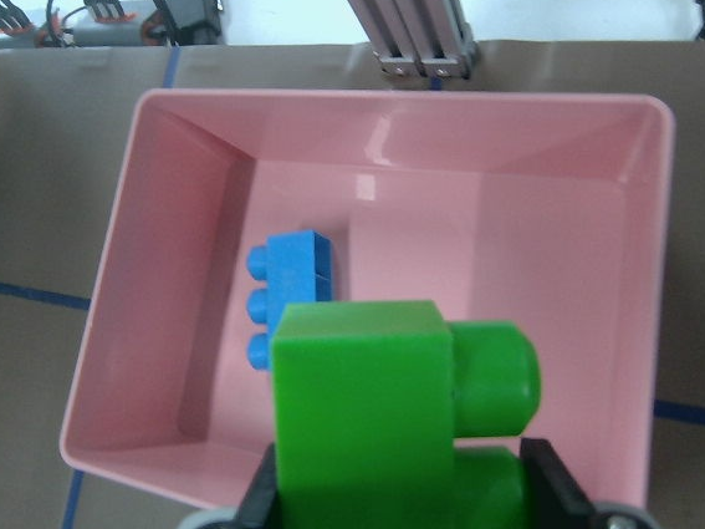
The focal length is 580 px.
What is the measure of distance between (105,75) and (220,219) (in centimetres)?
20.4

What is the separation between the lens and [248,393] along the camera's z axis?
1.413 ft

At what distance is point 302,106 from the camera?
0.36 m

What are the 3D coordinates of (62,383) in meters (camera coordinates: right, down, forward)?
(-0.245, 0.101, 0.495)

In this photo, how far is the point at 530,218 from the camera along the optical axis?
1.264 ft

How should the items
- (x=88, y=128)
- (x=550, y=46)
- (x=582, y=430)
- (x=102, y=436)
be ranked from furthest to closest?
(x=88, y=128) → (x=550, y=46) → (x=102, y=436) → (x=582, y=430)

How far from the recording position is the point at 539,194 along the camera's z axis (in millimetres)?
386

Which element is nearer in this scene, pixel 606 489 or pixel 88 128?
pixel 606 489

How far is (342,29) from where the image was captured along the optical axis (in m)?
0.55

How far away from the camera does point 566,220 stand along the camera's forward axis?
0.38 m

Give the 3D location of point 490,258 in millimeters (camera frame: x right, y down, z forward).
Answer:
(93, -4, 389)

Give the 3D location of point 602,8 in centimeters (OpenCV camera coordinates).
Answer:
(20.7, -21.3, 47.3)

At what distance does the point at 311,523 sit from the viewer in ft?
0.41

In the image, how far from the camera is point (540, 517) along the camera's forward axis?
0.437 ft

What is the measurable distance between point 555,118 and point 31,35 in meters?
0.63

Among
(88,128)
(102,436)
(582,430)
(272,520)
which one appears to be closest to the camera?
(272,520)

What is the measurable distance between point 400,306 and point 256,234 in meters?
0.32

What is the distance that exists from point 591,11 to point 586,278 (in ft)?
0.82

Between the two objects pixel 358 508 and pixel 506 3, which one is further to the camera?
pixel 506 3

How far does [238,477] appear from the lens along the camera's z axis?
1.197ft

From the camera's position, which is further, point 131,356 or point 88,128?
point 88,128

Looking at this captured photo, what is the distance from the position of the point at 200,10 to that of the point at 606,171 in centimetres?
43.7

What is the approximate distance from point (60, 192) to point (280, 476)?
494 millimetres
